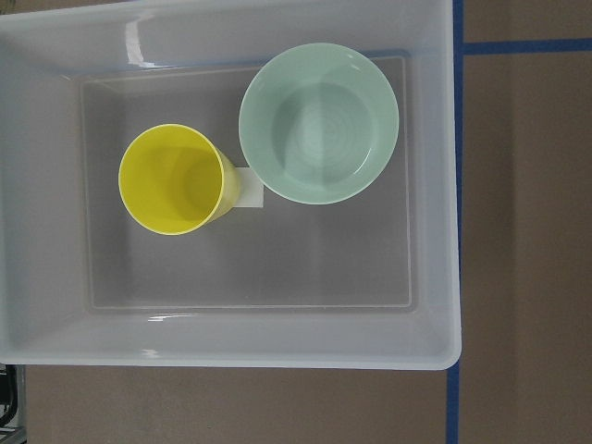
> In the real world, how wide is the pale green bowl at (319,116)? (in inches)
4.7 inches
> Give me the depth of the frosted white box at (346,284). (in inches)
14.5 inches
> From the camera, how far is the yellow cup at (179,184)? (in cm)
36.8 centimetres
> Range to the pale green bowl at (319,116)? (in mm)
362 millimetres
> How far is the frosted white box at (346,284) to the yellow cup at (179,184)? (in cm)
16.6 centimetres
